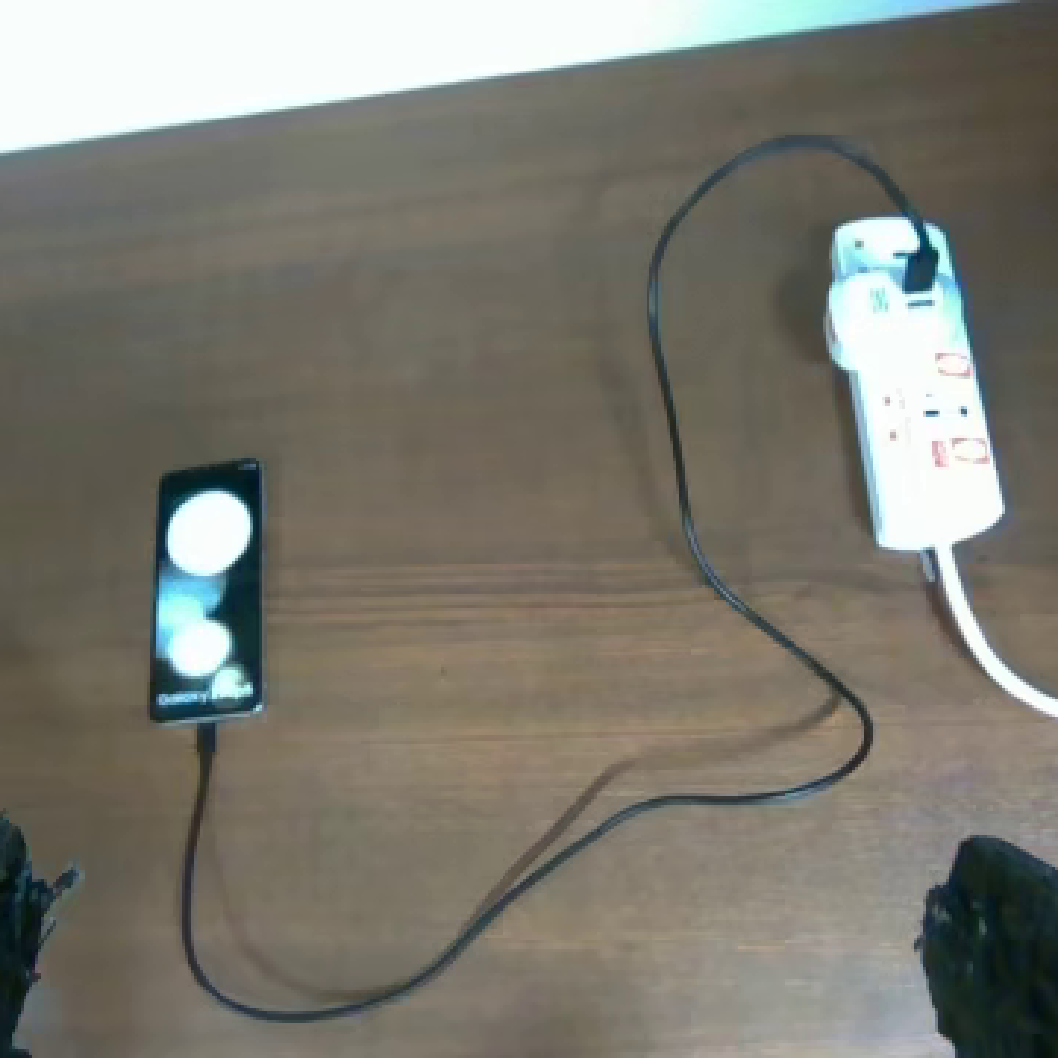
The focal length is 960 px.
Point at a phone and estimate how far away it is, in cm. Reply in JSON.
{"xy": [204, 615], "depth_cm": 58.1}
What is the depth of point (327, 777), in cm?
53.7
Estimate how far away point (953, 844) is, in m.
0.475
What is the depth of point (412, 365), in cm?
63.2
